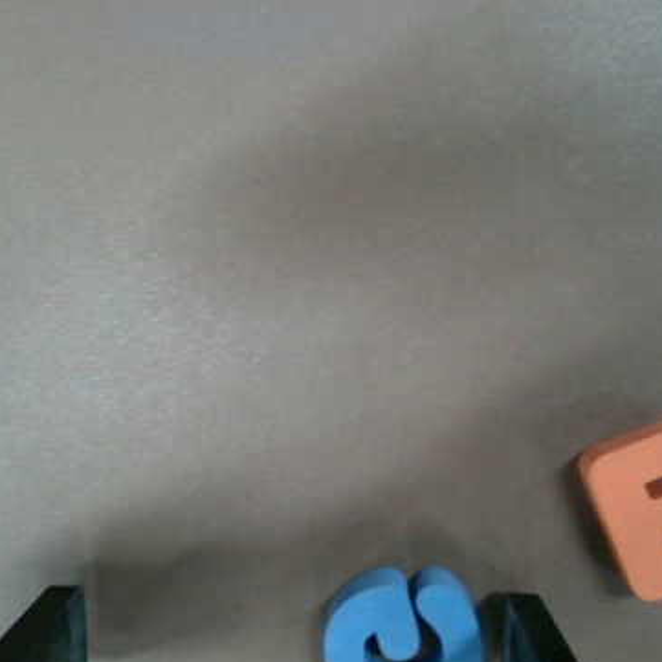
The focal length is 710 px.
On which side of the orange letter located at (657, 512), right or left as the camera sees it, should a brace go so it doesn't tip when the gripper pushes it sideways? -> Right.
If the robot grabbed the orange letter located at (657, 512) when it meant to grab the blue letter located at (404, 644), did it err to the left or right? -> Right.
